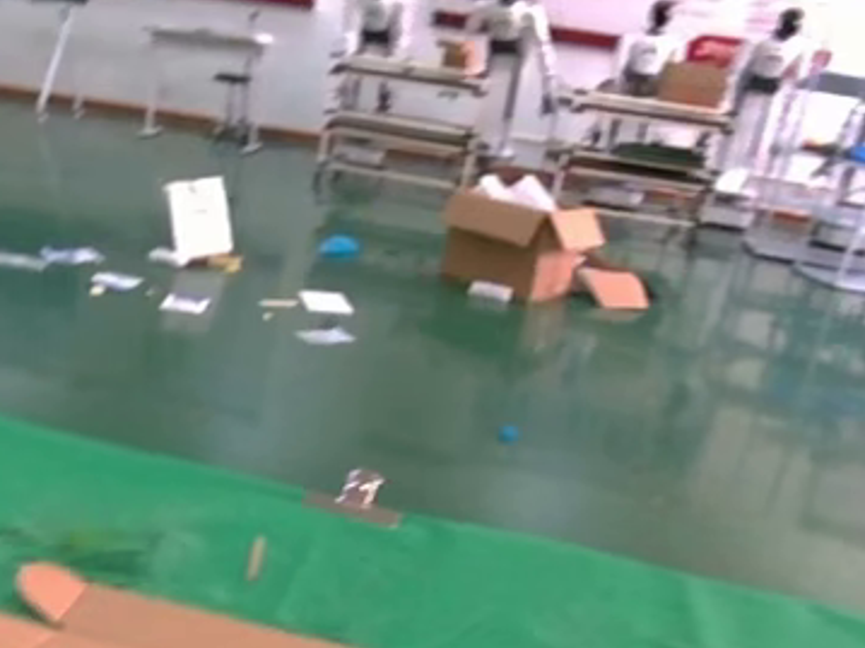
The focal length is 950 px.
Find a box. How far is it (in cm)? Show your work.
Location: (499, 242)
Edge pixels: (446, 237), (582, 260)
Size in pixels = sqrt((582 - 446)^2 + (260 - 237)^2) = 138 px
Actual size: about 60.6 cm
Distance from the camera = focal length * actual size / size in pixels = 950 * 60.6 / 138 = 417.2 cm
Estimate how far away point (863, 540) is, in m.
2.794
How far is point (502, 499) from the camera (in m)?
2.632
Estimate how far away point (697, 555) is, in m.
2.560
